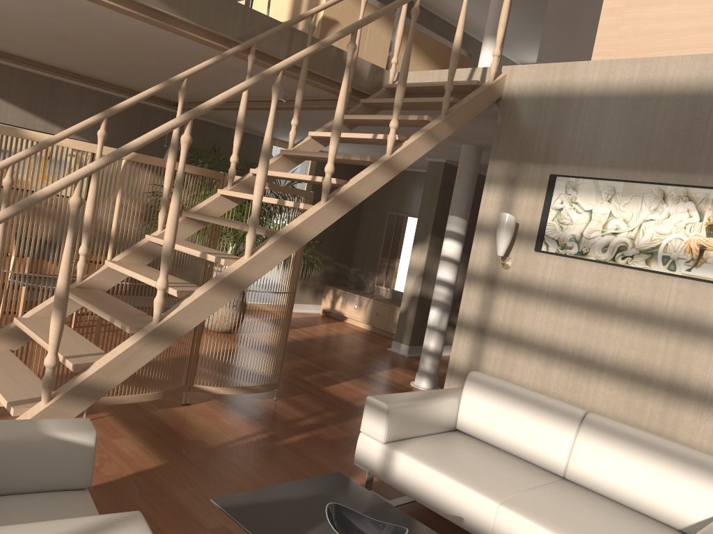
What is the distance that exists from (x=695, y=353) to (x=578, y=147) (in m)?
1.36

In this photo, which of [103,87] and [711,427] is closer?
[711,427]

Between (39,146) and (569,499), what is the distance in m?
3.10

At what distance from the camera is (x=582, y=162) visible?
373 cm

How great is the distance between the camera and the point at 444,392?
367 centimetres

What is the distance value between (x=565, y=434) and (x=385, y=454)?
3.06 feet

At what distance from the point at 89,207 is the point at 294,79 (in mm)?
2071

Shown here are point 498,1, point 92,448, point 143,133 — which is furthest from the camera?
point 143,133

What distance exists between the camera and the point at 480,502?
2.77 meters

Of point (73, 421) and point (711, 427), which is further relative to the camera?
point (711, 427)

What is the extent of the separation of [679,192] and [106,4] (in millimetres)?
3276

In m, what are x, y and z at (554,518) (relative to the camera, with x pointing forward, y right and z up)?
(2.63, 0.84, -1.07)

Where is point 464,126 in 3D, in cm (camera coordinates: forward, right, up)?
(501, 88, 114)

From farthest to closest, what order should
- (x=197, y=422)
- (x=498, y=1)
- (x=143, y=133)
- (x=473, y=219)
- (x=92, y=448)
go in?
(x=473, y=219)
(x=143, y=133)
(x=498, y=1)
(x=197, y=422)
(x=92, y=448)

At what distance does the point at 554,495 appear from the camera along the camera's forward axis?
2.87 metres

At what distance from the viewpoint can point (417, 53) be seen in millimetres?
6514

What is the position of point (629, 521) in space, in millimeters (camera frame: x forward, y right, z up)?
(2730, 1205, -1125)

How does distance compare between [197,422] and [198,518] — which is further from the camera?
[197,422]

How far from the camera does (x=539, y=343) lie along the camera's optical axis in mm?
3827

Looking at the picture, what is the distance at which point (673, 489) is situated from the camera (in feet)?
9.12

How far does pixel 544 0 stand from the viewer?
8853 millimetres

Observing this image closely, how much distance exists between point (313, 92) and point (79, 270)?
257cm

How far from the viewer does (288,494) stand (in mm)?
2597
